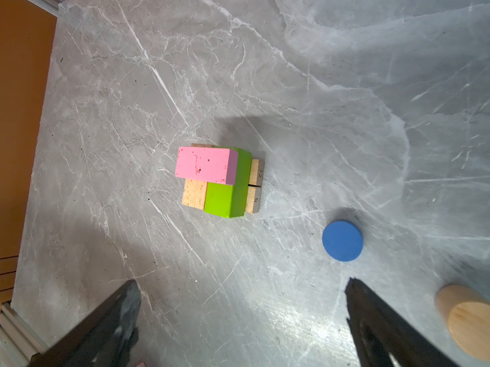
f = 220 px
1. Where does the tan cylinder sit relative to the end effector, in its frame, along all three axes? Roughly is fine. Answer in a sentence.
Go 5 inches to the right, 2 inches down and 0 inches forward.
2. Along the approach axis only, how far from the fingertips to the lime-green bar? Roughly is fine. Tell me briefly.
Close to 4 inches.
3. Which way to the lime-green bar from the tool tip, left or right? Tell me briefly.
Easy: left.
